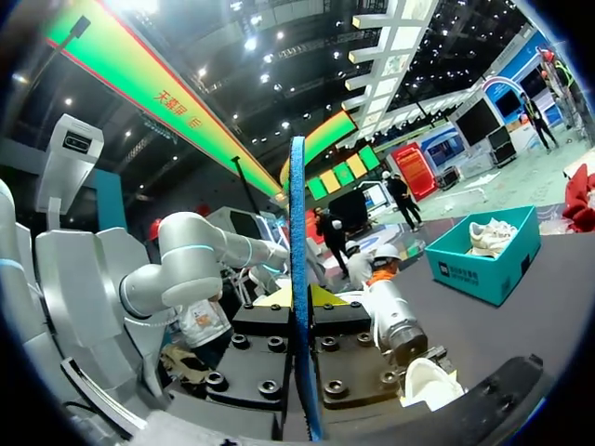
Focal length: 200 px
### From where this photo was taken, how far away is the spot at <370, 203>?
7678 mm

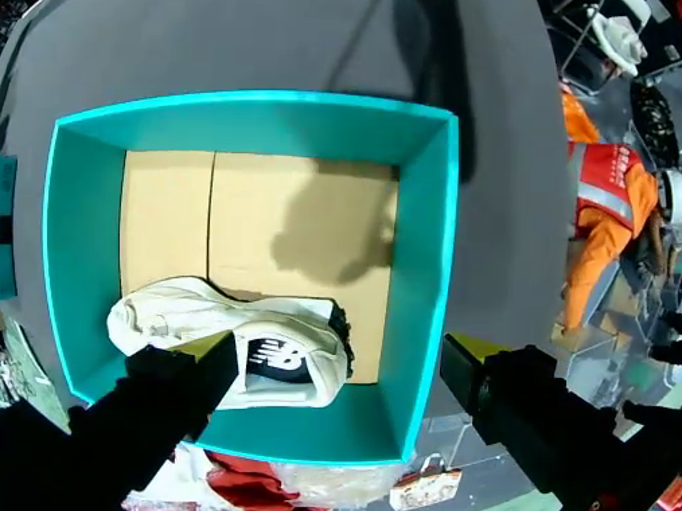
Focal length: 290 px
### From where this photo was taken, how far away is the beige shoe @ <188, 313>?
248 mm

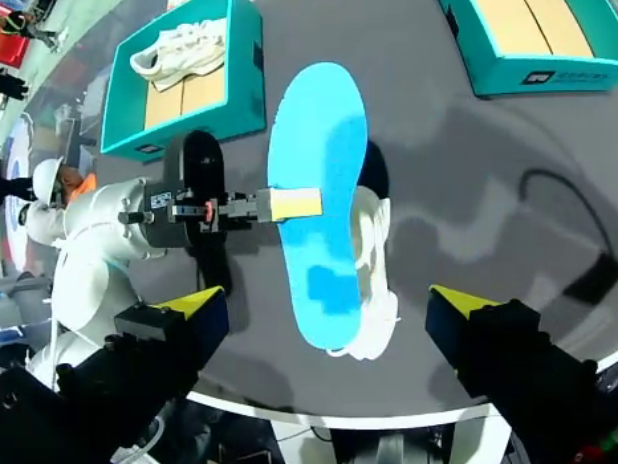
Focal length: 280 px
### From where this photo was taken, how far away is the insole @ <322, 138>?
229 mm

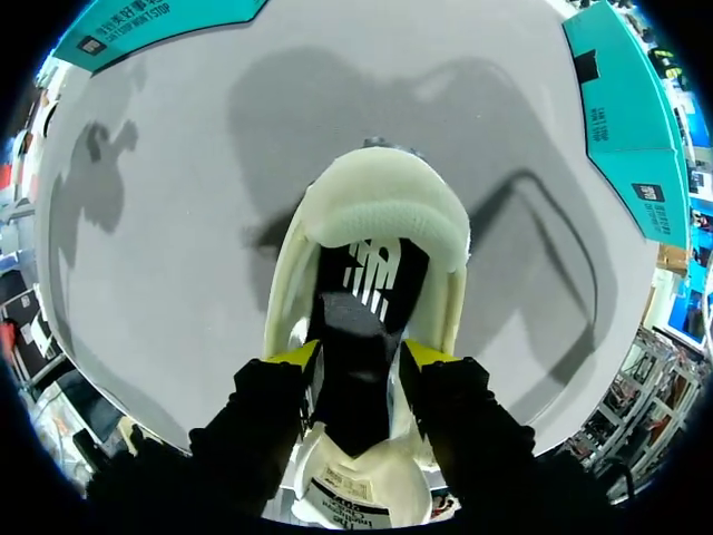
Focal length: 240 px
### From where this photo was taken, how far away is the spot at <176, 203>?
153 mm

